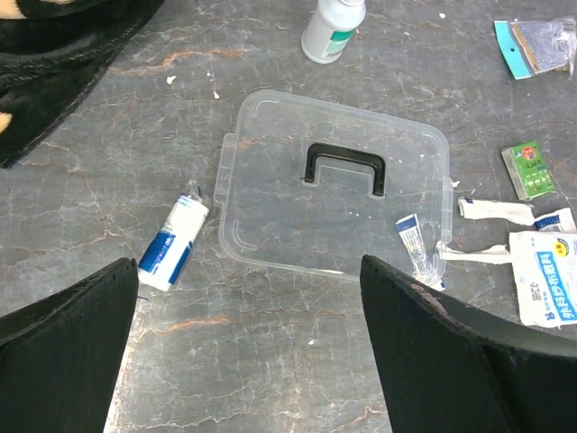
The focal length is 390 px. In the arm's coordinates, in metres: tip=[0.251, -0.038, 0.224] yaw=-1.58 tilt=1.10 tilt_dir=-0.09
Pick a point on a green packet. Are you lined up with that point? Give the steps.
Green packet: at (526, 167)
Where the gripper would land, going straight down: (214, 287)
Gap right in the picture ≈ 0.326 m
Gap up in the picture ≈ 0.122 m
Picture right, in the arm's axes = (cos(yaw), sin(yaw)) = (cos(-1.58), sin(-1.58)) = (-0.009, -1.000)
Picture up, in the arm's axes = (-sin(yaw), cos(yaw)) = (1.000, -0.009)
Move = gap right * picture right + gap up * picture up = 0.326 * (-0.009, -1.000) + 0.122 * (1.000, -0.009) = (0.119, -0.327) m
Target = tip + move = (0.251, -0.038) + (0.119, -0.327) = (0.370, -0.365) m
Length of the move = sqrt(0.119^2 + (-0.327)^2) = 0.348 m
Lined up (within 0.02 m)? 0.348 >= 0.02, so no
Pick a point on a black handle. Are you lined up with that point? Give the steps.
Black handle: at (321, 149)
Where the gripper would land, going straight down: (214, 287)
Gap right in the picture ≈ 0.098 m
Gap up in the picture ≈ 0.128 m
Picture right, in the arm's axes = (cos(yaw), sin(yaw)) = (cos(-1.58), sin(-1.58)) = (-0.009, -1.000)
Picture up, in the arm's axes = (-sin(yaw), cos(yaw)) = (1.000, -0.009)
Move = gap right * picture right + gap up * picture up = 0.098 * (-0.009, -1.000) + 0.128 * (1.000, -0.009) = (0.127, -0.099) m
Target = tip + move = (0.251, -0.038) + (0.127, -0.099) = (0.378, -0.137) m
Length of the move = sqrt(0.127^2 + (-0.099)^2) = 0.161 m
Lined up (within 0.02 m)? 0.161 >= 0.02, so no
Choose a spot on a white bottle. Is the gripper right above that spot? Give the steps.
White bottle: at (329, 40)
Where the gripper would land, going straight down: (214, 287)
Gap right in the picture ≈ 0.106 m
Gap up in the picture ≈ 0.234 m
Picture right, in the arm's axes = (cos(yaw), sin(yaw)) = (cos(-1.58), sin(-1.58)) = (-0.009, -1.000)
Picture up, in the arm's axes = (-sin(yaw), cos(yaw)) = (1.000, -0.009)
Move = gap right * picture right + gap up * picture up = 0.106 * (-0.009, -1.000) + 0.234 * (1.000, -0.009) = (0.233, -0.108) m
Target = tip + move = (0.251, -0.038) + (0.233, -0.108) = (0.484, -0.146) m
Length of the move = sqrt(0.233^2 + (-0.108)^2) = 0.257 m
Lined up (within 0.02 m)? 0.257 >= 0.02, so no
